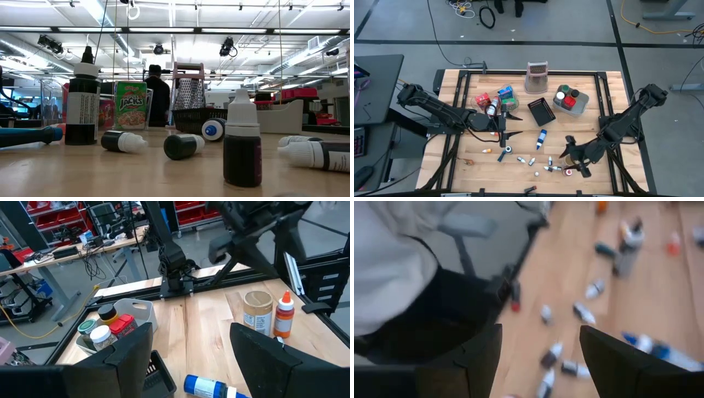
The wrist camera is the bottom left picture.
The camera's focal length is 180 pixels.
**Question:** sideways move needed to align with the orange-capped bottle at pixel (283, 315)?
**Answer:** right 21.8 cm

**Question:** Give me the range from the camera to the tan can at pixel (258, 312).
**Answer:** about 36.1 cm

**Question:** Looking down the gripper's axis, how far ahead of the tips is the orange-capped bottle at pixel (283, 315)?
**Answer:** about 24.6 cm

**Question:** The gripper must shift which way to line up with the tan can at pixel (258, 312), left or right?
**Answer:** right

